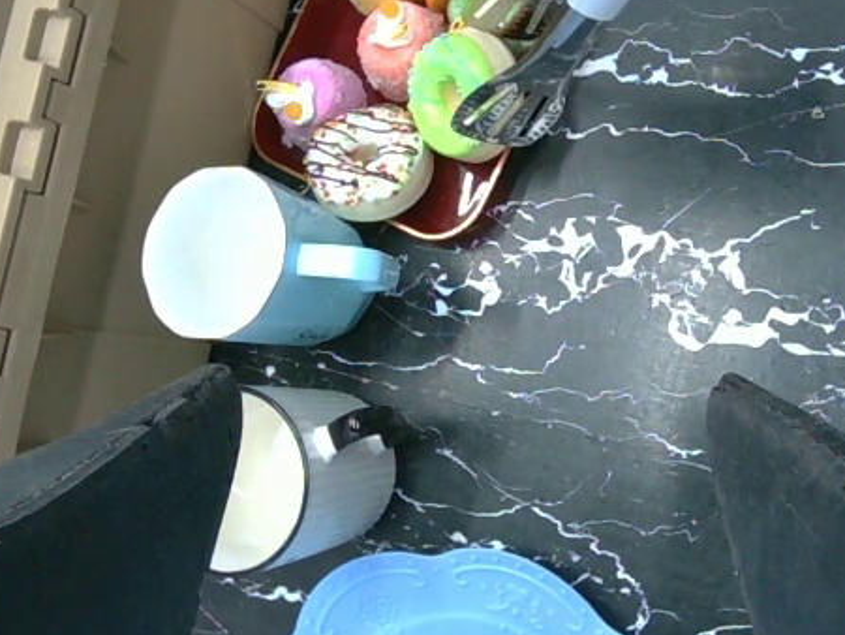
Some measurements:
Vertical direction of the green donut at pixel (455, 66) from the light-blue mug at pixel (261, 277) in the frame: up
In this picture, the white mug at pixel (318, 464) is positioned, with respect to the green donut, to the left.
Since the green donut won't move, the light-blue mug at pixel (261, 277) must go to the right in the image to meet it.
